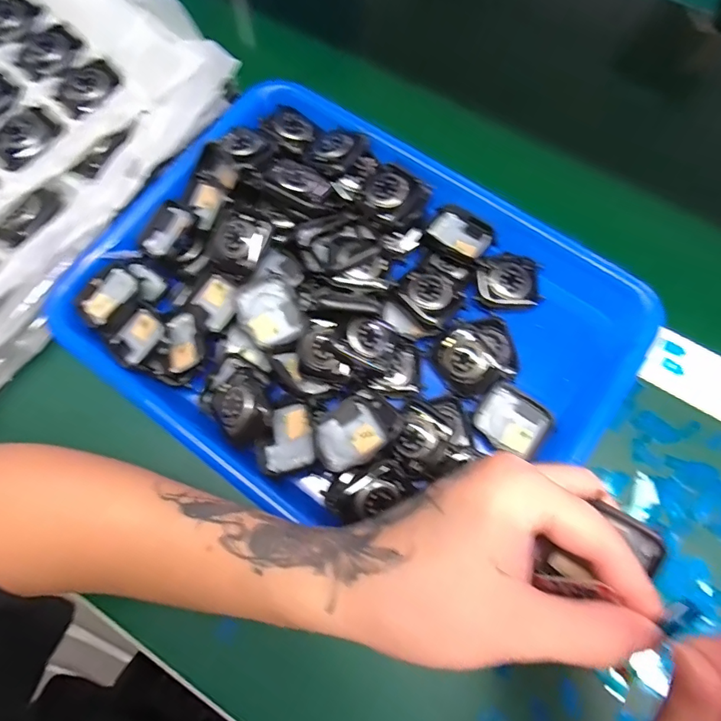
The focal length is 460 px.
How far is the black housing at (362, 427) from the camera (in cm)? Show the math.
Endpoints: (319, 459), (391, 405)
True span ≈ 5.5 cm
Span in pixels = √((391 - 319)² + (459 - 405)²) = 90 px
Depth = focal length × true span / span in pixels = 460 × 5.5 / 90 = 28.1 cm
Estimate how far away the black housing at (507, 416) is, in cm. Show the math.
Endpoints: (480, 401), (541, 443)
True span ≈ 4.6 cm
Span in pixels = √((541 - 480)² + (443 - 401)²) = 74 px
Depth = focal length × true span / span in pixels = 460 × 4.6 / 74 = 28.6 cm
